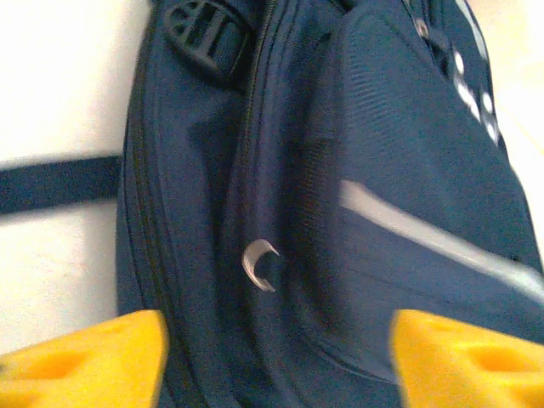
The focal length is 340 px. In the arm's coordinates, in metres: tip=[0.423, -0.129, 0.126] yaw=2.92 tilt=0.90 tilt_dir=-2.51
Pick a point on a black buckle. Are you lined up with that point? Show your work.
Black buckle: at (204, 30)
Going straight down, the gripper lands at: (190, 308)
Offset right in the image ≈ 0.011 m
Offset up in the image ≈ 0.143 m
Image right, in the arm's axes = (cos(yaw), sin(yaw)) = (cos(2.92), sin(2.92)) = (-0.976, 0.220)
Image up, in the arm's axes = (-sin(yaw), cos(yaw)) = (-0.220, -0.976)
Move = offset right × image right + offset up × image up = 0.011 × (-0.976, 0.220) + 0.143 × (-0.220, -0.976) = (-0.042, -0.137) m
Goal = tip + move = (0.423, -0.129) + (-0.042, -0.137) = (0.381, -0.266) m
Length of the move = √((-0.042)² + (-0.137)²) = 0.143 m
Lined up (within 0.02 m)? 0.143 ≥ 0.02, so no
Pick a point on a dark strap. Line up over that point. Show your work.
Dark strap: at (51, 183)
Going straight down, the gripper lands at: (190, 308)
Offset right in the image ≈ -0.049 m
Offset up in the image ≈ 0.055 m
Image right, in the arm's axes = (cos(yaw), sin(yaw)) = (cos(2.92), sin(2.92)) = (-0.976, 0.220)
Image up, in the arm's axes = (-sin(yaw), cos(yaw)) = (-0.220, -0.976)
Move = offset right × image right + offset up × image up = -0.049 × (-0.976, 0.220) + 0.055 × (-0.220, -0.976) = (0.036, -0.064) m
Goal = tip + move = (0.423, -0.129) + (0.036, -0.064) = (0.459, -0.193) m
Length of the move = √(0.036² + (-0.064)²) = 0.073 m
Already lined up (within 0.02 m)? 0.073 ≥ 0.02, so no
